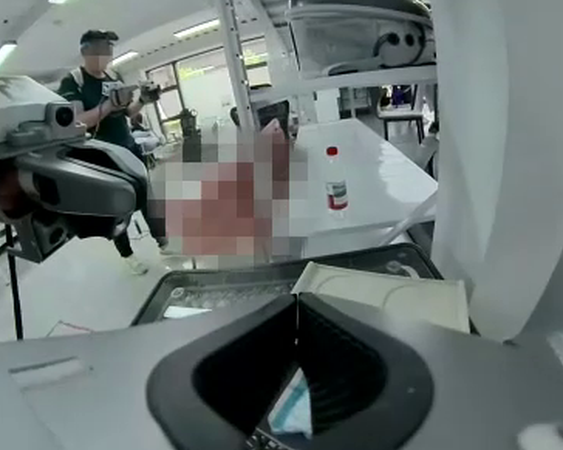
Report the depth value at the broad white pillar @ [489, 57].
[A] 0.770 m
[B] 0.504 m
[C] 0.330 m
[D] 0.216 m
[D]
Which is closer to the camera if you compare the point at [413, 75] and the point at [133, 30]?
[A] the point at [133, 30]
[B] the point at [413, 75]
[B]
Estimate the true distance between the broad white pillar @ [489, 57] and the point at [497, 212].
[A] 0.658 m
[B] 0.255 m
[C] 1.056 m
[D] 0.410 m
[B]
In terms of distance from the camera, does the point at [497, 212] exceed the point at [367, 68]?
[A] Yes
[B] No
[B]
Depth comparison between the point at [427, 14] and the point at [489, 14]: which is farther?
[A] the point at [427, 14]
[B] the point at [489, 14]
[A]
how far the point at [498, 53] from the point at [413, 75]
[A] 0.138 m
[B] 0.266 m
[B]
